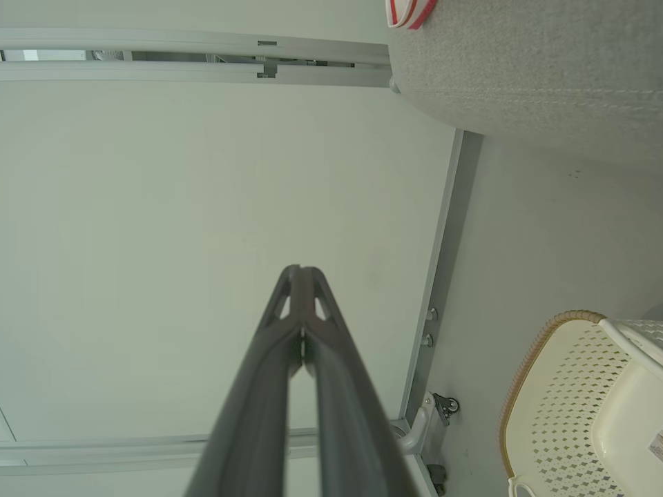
Input: Of the two, the surface at (43, 107) and the surface at (146, 270), which is closest to the camera?
Output: The surface at (43, 107)
Input: Of the two, the surface at (217, 303) and the surface at (443, 393), which is closest to the camera?
Output: The surface at (217, 303)
Input: For this image, is the surface at (35, 155) less than 100 cm away from the camera?
Output: Yes
Input: depth from camera for the surface at (382, 61)
Output: ~67.0 cm
Input: Could you check if the surface at (349, 87) is closer to the camera than 140 cm?
Output: Yes
Input: Roughly how far is the surface at (146, 270) from the surface at (382, 61) in the actual scene?
Output: ~67.5 cm
Input: Determine the distance from the surface at (217, 303) to the surface at (349, 87).
Output: ~56.9 cm
